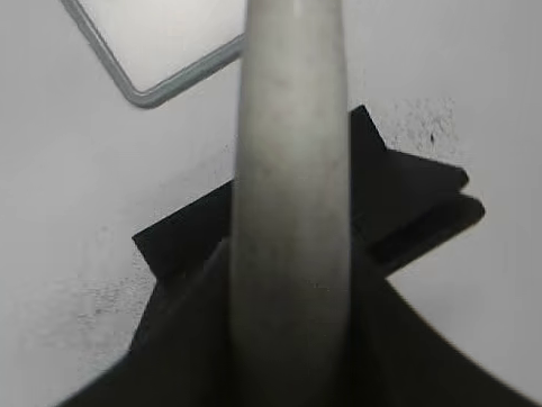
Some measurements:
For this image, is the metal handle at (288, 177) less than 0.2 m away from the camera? yes
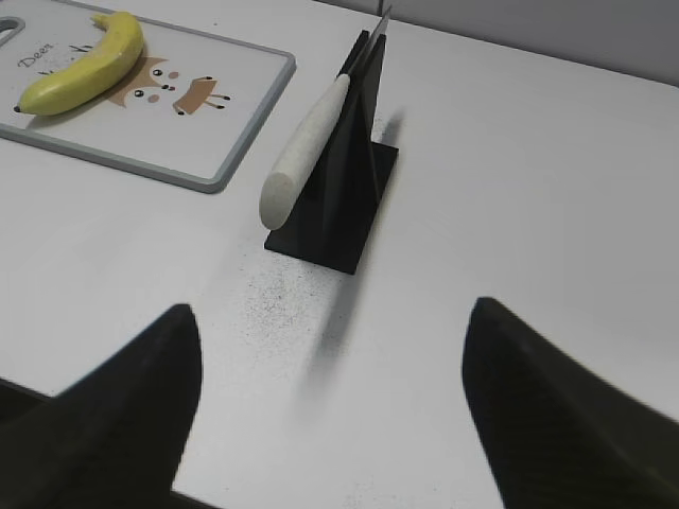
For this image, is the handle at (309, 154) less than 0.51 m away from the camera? yes
